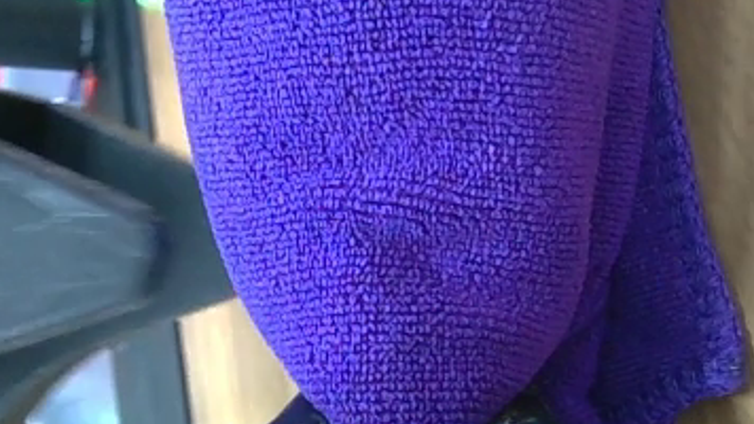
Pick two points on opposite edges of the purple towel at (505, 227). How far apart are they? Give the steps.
Actual size ≈ 6.7 cm
Opposite edges: (227, 264), (698, 202)
Size in the image = √((698 − 227)² + (264 − 202)²) = 475 px
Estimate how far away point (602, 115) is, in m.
0.11
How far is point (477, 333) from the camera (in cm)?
10.5
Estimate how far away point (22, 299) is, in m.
0.12
